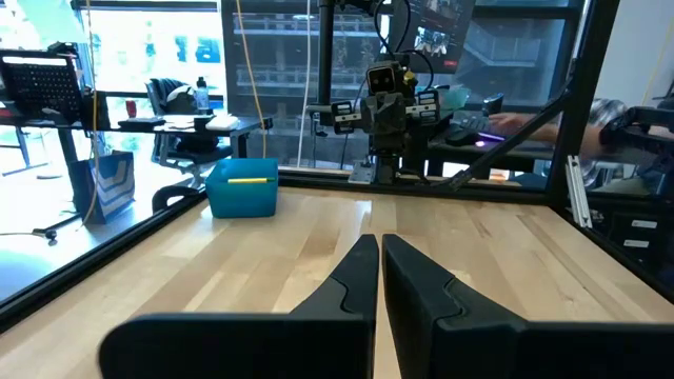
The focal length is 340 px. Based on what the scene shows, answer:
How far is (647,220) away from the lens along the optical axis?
693mm

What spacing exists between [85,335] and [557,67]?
3989mm

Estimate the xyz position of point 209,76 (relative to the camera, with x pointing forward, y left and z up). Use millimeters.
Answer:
(3488, 1349, 1201)

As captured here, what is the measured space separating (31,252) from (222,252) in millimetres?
2475

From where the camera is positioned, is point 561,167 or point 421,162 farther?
point 421,162

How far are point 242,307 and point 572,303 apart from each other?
0.385m

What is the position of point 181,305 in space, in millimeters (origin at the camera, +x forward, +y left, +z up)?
(374, 175, -125)

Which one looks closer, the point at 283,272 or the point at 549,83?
the point at 283,272

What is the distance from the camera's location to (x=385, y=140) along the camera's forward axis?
72.3 centimetres

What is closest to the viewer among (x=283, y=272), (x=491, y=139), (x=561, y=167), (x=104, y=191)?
(x=283, y=272)

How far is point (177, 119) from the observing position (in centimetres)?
230.6

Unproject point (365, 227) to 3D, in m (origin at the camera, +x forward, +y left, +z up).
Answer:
(0.586, -0.044, -0.060)

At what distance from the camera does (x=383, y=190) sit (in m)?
0.762

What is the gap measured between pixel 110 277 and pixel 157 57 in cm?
372.7

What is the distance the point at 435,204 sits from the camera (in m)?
0.704

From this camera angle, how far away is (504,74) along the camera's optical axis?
3307 millimetres

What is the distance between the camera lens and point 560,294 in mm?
420

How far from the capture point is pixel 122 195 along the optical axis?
9.069ft

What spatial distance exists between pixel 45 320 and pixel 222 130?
1.749 meters

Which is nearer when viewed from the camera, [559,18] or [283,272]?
[283,272]

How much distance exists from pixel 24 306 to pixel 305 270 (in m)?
0.301

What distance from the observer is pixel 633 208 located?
694 mm

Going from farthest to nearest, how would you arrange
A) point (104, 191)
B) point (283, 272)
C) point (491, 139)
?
1. point (104, 191)
2. point (491, 139)
3. point (283, 272)
